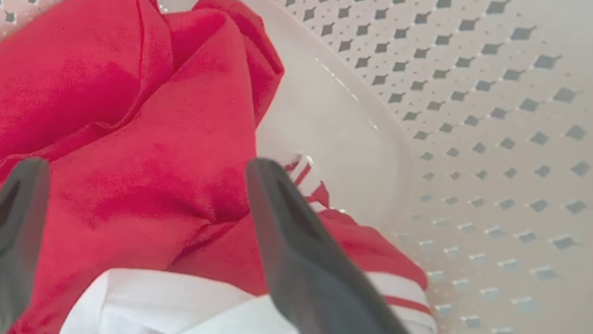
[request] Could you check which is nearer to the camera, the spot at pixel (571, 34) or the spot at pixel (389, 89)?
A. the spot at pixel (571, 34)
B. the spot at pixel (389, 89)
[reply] A
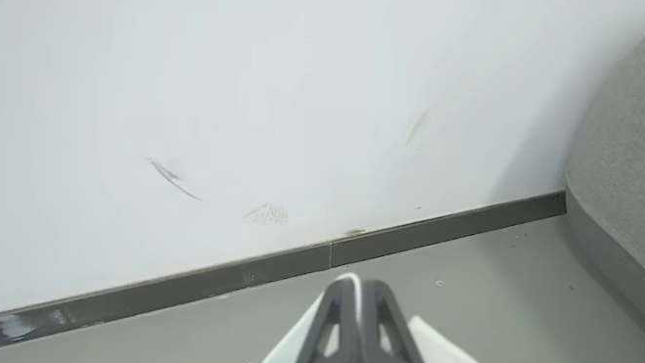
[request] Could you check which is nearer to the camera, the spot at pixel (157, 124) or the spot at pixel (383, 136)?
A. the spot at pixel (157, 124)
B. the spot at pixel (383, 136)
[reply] A
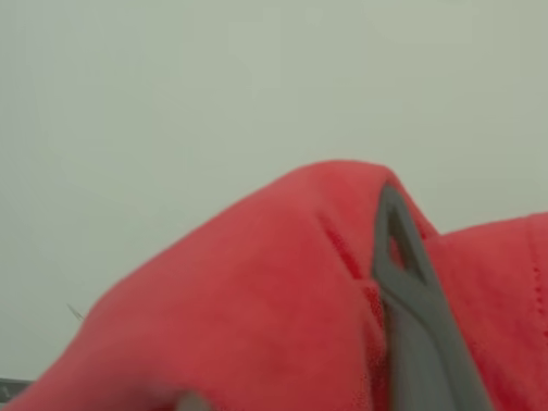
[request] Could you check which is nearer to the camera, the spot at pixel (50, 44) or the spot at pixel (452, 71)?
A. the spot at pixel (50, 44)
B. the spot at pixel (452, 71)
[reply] B
